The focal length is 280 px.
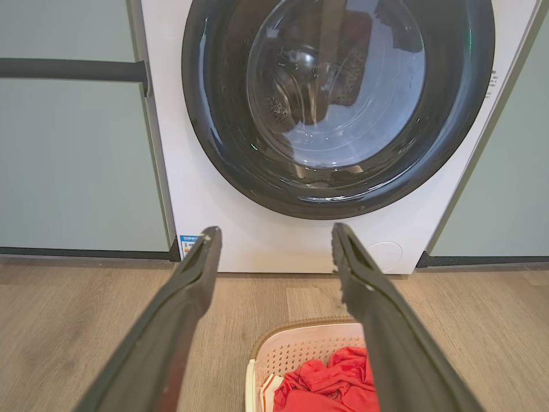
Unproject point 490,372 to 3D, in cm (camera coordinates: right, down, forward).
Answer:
(46.4, 36.0, 57.9)

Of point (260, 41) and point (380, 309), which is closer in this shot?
point (380, 309)

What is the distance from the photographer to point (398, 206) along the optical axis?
0.616 m

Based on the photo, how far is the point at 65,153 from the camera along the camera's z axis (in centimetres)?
53.6

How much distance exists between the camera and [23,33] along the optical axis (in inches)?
16.23

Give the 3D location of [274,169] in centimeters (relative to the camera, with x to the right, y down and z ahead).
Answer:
(0.0, -7.1, 54.1)

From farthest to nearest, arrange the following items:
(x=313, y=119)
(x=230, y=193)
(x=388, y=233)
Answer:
(x=388, y=233)
(x=230, y=193)
(x=313, y=119)

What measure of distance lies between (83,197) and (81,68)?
10.56 inches

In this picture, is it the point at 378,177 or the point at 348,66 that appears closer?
the point at 348,66

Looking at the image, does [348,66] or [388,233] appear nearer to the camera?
[348,66]

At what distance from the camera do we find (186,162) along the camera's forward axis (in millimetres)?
538

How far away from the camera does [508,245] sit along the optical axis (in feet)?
2.441

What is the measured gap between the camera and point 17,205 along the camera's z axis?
1.983 ft

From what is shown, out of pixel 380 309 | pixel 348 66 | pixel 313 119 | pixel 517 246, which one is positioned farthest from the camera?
pixel 517 246

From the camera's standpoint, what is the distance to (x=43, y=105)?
0.480 meters

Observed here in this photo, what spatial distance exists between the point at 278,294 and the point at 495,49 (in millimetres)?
665

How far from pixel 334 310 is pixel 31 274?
2.567 feet

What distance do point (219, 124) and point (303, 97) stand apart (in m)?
0.159

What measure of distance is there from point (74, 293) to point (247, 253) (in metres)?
0.436

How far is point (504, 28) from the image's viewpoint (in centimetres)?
42.4

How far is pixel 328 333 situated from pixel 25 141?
2.142ft

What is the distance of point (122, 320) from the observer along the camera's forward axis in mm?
643

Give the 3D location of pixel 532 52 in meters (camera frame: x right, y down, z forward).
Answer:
(0.461, -0.273, 0.458)
